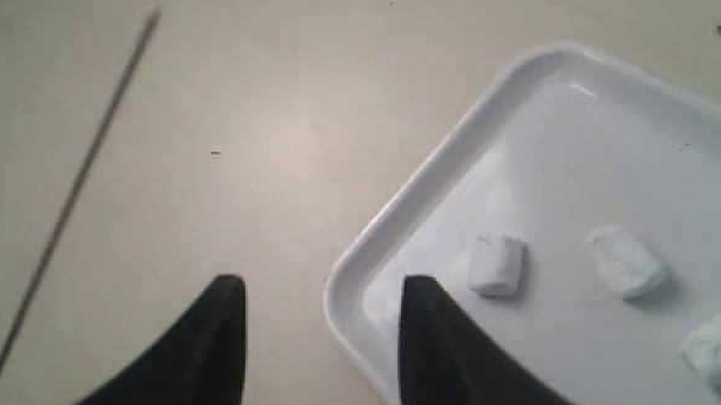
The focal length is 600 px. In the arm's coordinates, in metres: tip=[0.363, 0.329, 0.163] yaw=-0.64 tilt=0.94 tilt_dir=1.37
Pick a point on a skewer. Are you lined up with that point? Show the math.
Skewer: at (59, 232)
Going straight down, the gripper lands at: (525, 396)
Gap right in the image ≈ -0.315 m
Gap up in the image ≈ 0.123 m
Image right, in the arm's axes = (cos(yaw), sin(yaw)) = (cos(-0.64), sin(-0.64)) = (0.802, -0.597)
Image up, in the arm's axes = (-sin(yaw), cos(yaw)) = (0.597, 0.802)
Move = gap right × image right + gap up × image up = -0.315 × (0.802, -0.597) + 0.123 × (0.597, 0.802) = (-0.179, 0.287) m
Goal = tip + move = (0.363, 0.329) + (-0.179, 0.287) = (0.184, 0.616) m
Length of the move = √((-0.179)² + 0.287²) = 0.338 m
Lined up (within 0.02 m)? 0.338 ≥ 0.02, so no
